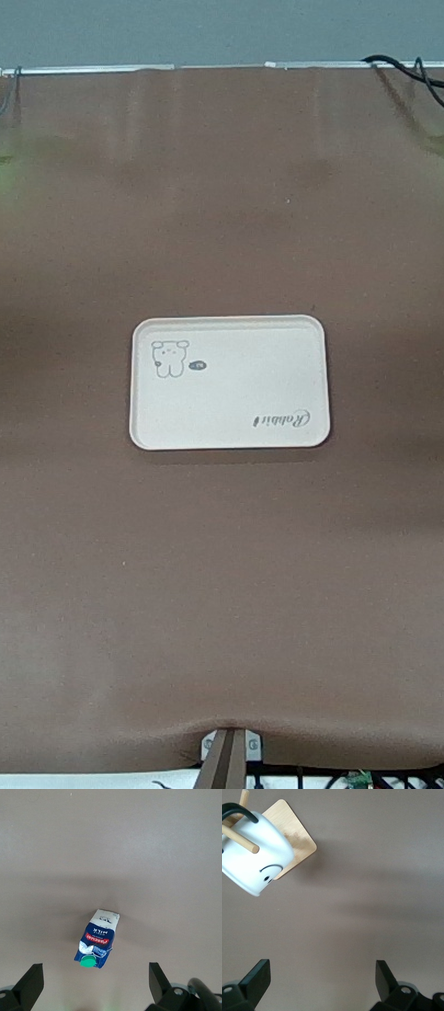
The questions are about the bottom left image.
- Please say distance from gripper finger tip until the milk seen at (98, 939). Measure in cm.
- 26.1 cm from the fingertips.
